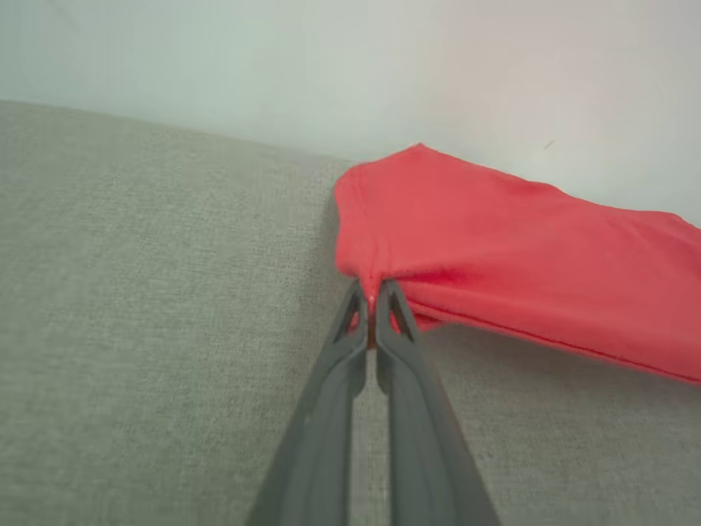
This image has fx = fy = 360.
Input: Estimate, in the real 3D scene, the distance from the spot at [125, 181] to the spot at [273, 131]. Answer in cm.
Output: 25.1 cm
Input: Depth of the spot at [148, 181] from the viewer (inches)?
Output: 8.6 in
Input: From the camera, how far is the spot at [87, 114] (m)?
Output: 0.266 m
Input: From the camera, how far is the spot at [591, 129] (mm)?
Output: 431 mm
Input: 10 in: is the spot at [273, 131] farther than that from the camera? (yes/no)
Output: yes
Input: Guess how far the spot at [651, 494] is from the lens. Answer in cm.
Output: 14.5 cm
